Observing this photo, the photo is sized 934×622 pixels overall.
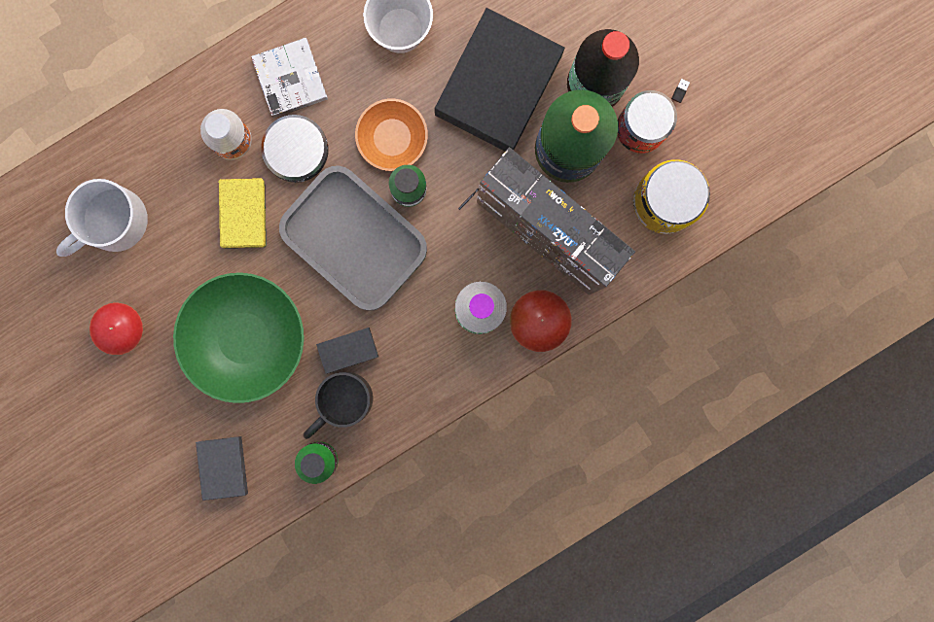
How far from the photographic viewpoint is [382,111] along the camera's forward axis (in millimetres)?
2426

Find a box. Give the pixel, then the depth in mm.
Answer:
(553, 223), 2158 mm

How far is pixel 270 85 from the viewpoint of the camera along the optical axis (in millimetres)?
2413

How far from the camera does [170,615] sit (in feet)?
10.372

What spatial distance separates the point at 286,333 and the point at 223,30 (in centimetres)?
94.3

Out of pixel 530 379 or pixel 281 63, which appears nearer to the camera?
pixel 281 63

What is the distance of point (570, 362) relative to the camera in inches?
125.13

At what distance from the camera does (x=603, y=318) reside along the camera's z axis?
2.435 m

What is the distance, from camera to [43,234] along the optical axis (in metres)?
2.431

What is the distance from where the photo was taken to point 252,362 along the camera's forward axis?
2.426 m

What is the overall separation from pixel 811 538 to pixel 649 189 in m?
0.483

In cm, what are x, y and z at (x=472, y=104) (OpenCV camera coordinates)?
(0.7, -26.2, 236.8)

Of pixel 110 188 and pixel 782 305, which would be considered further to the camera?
pixel 782 305

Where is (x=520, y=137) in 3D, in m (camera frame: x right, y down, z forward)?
(0.069, -0.225, 2.420)

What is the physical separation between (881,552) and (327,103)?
4.391ft

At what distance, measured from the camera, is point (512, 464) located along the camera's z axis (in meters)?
3.173

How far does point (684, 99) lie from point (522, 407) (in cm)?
87.6

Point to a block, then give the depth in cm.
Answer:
[347,350], 239.9 cm
